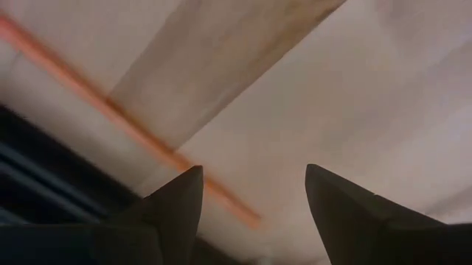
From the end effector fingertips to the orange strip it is 5.1 inches.
